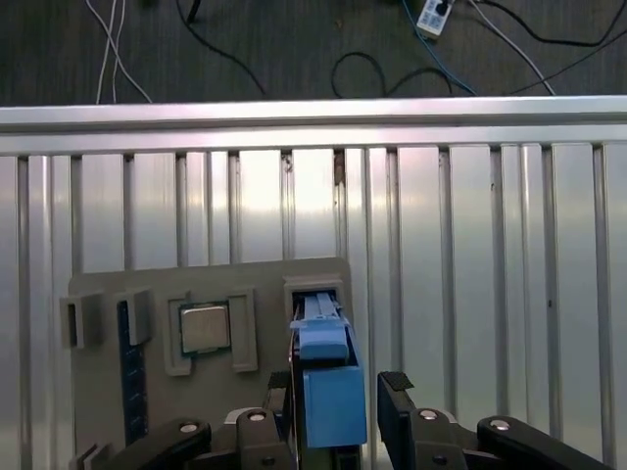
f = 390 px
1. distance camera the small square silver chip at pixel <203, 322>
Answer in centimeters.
about 27.2 centimeters
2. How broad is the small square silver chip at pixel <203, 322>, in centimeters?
about 3.3 centimeters
